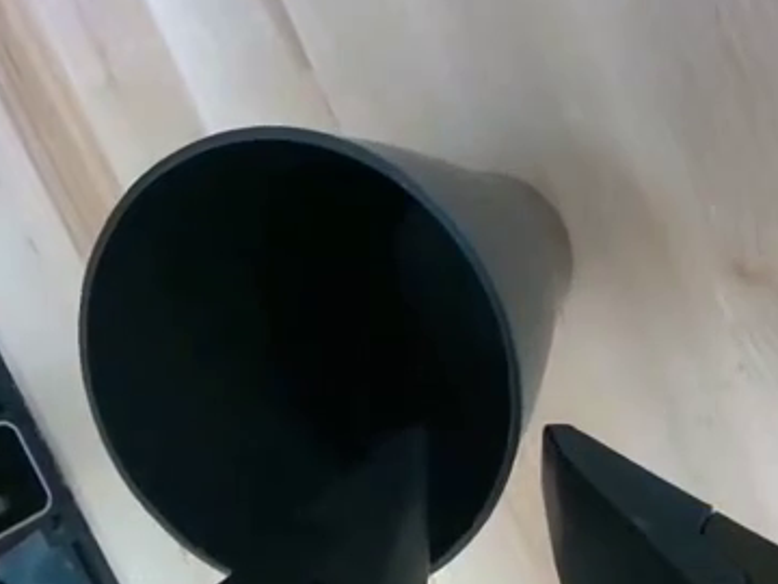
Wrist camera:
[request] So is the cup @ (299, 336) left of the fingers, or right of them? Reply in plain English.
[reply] With respect to the fingers, the cup @ (299, 336) is located on the left.
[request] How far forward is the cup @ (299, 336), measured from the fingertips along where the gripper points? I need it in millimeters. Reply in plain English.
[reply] The approach depth from the fingertips to the cup @ (299, 336) is about 78mm.
